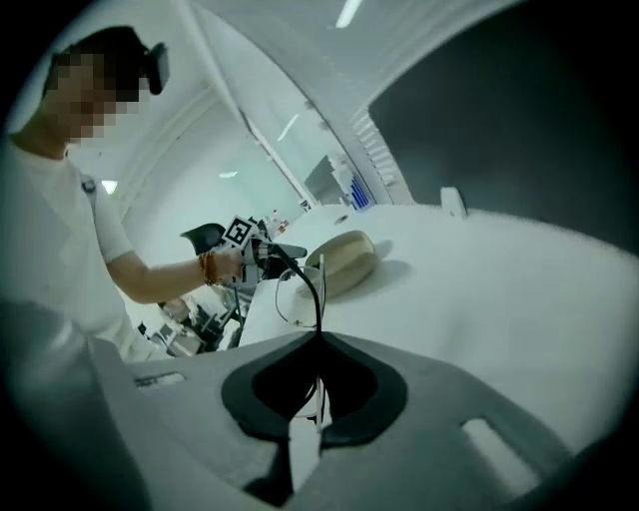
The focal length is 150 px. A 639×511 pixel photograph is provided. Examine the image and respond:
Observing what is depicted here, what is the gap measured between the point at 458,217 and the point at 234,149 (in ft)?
9.79

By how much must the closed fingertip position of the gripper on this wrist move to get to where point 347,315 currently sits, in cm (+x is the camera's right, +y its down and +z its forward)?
(5.0, 4.5, 12.9)

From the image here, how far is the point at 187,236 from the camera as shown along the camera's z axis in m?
0.60

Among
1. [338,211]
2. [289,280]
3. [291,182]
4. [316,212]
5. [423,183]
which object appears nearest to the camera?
[423,183]

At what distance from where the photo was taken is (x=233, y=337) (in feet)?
3.32

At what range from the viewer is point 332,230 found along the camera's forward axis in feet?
2.00

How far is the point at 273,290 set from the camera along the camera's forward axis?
1.686ft

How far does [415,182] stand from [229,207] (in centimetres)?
285.4

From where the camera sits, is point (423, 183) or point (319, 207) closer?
point (423, 183)

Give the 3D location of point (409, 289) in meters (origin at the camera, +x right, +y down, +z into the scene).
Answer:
(0.128, 0.050, 0.199)

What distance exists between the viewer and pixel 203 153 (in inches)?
74.86

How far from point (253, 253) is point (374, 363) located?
1.041 feet

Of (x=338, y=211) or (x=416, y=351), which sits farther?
(x=338, y=211)

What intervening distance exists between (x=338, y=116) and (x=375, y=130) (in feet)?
0.45

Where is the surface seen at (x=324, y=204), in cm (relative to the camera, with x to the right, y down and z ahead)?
(2.8, -41.1, 116.2)

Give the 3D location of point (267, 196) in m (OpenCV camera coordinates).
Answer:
(-0.925, -1.017, 2.394)

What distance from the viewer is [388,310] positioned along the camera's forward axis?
19.6 centimetres

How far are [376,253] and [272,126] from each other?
1.18 meters

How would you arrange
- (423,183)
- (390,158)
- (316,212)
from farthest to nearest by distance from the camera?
(316,212) → (390,158) → (423,183)

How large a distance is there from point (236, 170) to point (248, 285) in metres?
2.67

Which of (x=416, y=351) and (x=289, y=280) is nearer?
(x=416, y=351)

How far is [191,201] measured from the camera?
7.072 feet

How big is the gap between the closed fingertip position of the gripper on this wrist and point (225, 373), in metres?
0.07

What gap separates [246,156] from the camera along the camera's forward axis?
2076 mm

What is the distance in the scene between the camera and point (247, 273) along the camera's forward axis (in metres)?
0.33

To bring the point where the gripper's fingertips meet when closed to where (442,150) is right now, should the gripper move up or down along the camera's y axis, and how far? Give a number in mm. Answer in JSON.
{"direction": "up", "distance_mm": 213}

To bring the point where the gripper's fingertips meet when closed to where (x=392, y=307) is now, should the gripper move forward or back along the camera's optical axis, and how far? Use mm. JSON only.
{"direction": "forward", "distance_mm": 89}
